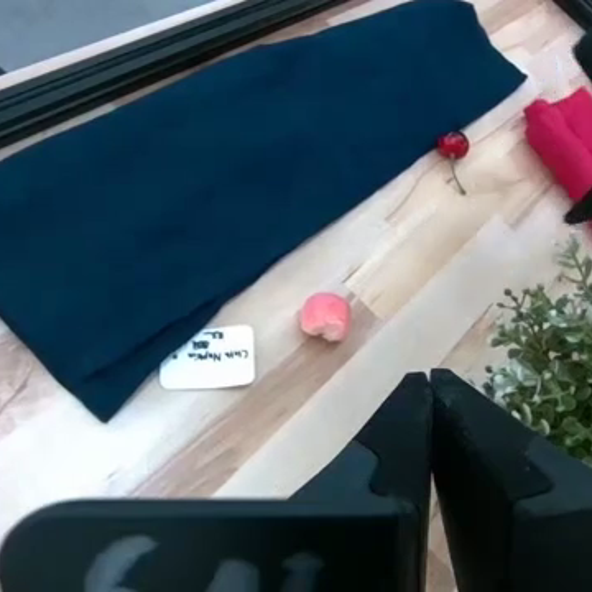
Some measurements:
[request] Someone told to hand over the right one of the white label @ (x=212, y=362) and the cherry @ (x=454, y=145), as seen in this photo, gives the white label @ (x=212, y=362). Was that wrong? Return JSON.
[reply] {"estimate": "yes"}
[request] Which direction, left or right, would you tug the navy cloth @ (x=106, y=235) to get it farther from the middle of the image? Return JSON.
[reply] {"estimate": "left"}
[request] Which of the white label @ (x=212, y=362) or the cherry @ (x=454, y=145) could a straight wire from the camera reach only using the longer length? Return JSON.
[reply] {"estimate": "the cherry"}
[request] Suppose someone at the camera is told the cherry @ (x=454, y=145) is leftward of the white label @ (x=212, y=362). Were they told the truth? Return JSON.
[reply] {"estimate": "no"}
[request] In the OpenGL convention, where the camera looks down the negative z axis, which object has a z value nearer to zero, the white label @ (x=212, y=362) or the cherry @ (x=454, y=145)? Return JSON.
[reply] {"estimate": "the white label"}
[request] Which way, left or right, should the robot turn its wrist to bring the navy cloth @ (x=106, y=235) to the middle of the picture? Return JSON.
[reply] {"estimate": "left"}
